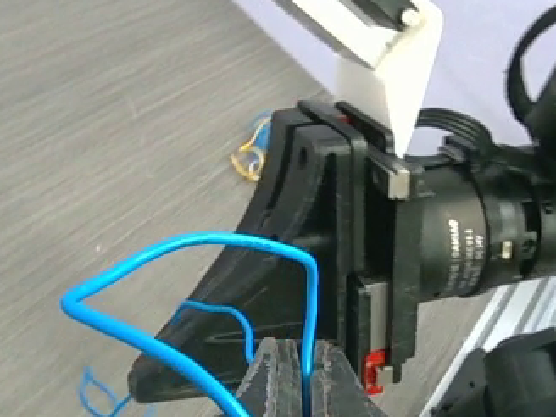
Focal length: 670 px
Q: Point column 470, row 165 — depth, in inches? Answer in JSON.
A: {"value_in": 9.8}
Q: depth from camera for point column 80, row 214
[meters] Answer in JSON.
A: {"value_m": 0.543}
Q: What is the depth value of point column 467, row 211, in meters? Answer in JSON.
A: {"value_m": 0.237}
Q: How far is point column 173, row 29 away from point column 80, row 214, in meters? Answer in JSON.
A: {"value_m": 0.277}
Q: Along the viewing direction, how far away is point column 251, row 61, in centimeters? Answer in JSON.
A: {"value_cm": 76.2}
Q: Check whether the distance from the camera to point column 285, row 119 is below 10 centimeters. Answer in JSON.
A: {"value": false}
